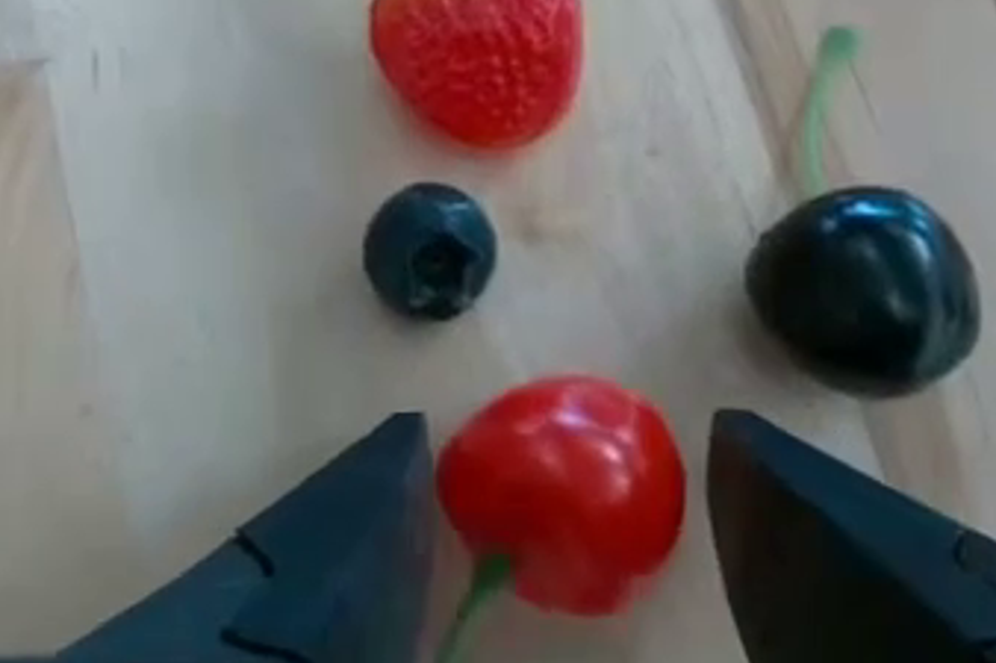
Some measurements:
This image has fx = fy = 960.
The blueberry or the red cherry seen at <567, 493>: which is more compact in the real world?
the blueberry
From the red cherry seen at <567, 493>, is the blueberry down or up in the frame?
up
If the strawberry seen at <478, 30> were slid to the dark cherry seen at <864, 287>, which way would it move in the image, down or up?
down
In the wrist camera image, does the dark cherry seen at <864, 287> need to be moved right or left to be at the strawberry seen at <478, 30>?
left
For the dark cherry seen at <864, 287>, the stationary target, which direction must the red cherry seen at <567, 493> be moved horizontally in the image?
right
